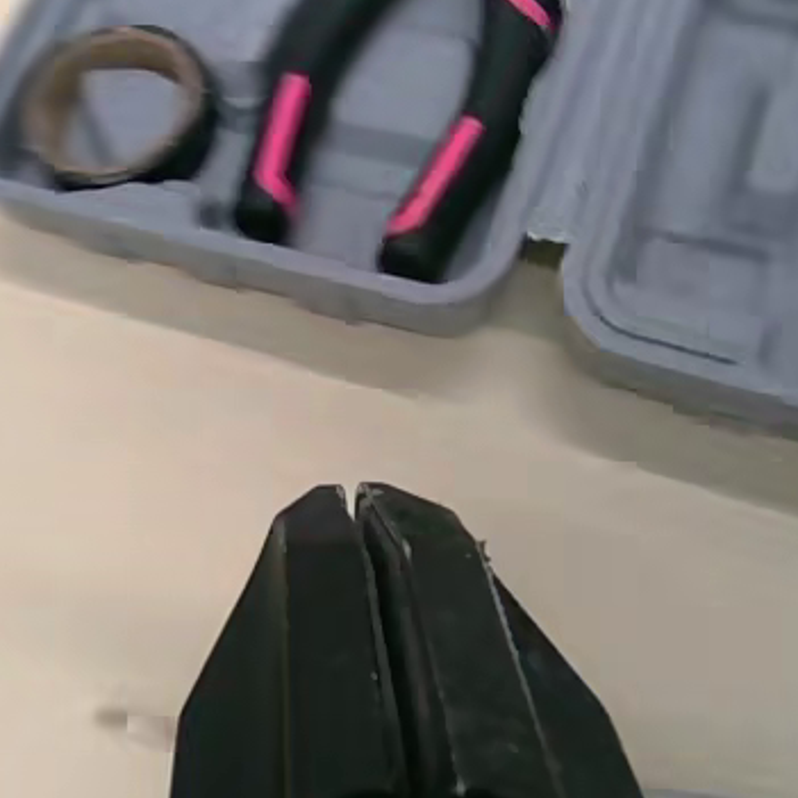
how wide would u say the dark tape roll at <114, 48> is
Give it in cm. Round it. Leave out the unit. 4
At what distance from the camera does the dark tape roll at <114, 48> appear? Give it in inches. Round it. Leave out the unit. 8
